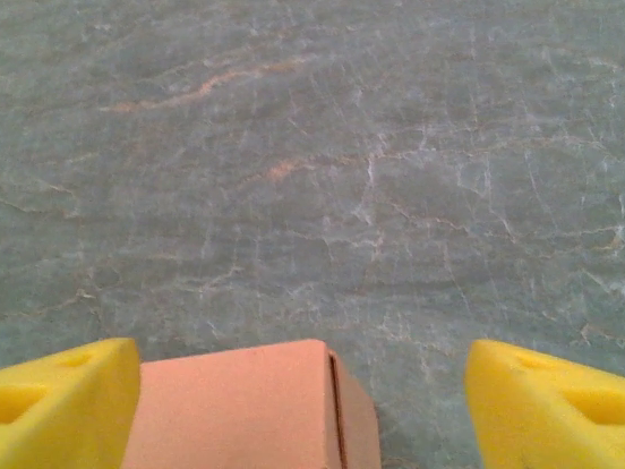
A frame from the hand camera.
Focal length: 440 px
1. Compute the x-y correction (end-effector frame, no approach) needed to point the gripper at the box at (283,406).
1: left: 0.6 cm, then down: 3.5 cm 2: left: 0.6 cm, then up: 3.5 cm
1: left: 0.6 cm, then down: 3.5 cm
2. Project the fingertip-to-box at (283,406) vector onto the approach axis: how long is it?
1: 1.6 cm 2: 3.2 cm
1: 1.6 cm
